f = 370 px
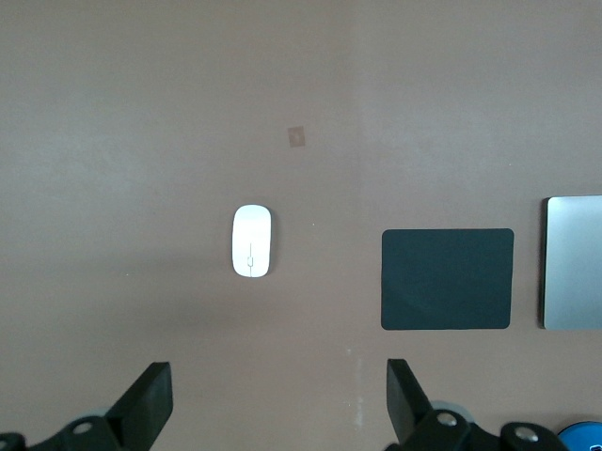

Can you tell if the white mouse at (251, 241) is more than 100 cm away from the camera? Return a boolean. false
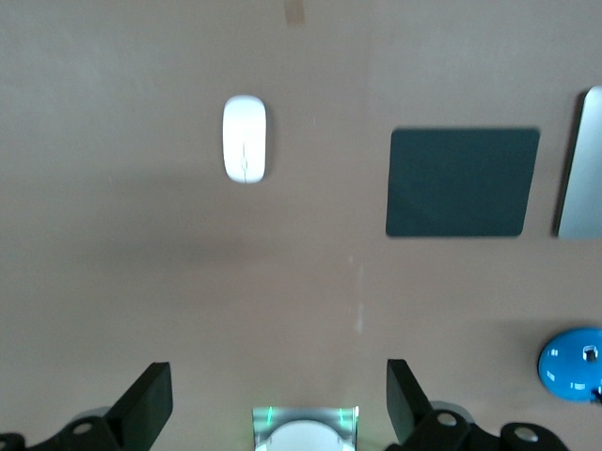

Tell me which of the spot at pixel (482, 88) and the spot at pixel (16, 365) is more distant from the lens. the spot at pixel (16, 365)
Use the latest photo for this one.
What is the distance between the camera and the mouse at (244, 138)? roughly 49.8 cm
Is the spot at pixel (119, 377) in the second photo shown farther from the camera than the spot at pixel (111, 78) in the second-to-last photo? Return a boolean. true
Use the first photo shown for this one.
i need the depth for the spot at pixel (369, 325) roughly 58.7 cm
